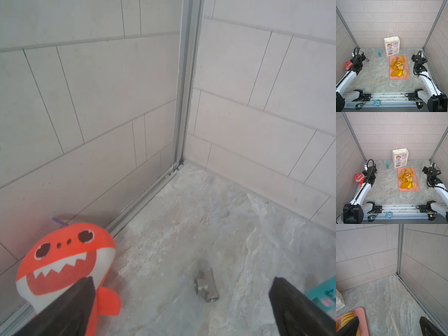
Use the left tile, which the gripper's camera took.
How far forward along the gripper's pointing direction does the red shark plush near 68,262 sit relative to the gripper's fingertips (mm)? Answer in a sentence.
In the pointing direction, the distance still to close between the jaws and the red shark plush near 68,262 is 115 millimetres.
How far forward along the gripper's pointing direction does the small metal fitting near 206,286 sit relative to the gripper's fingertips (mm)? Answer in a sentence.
In the pointing direction, the distance still to close between the jaws and the small metal fitting near 206,286 is 139 millimetres.
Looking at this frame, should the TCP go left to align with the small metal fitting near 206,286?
no
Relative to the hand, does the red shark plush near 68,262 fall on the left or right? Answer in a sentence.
The red shark plush near 68,262 lies to the gripper's left.
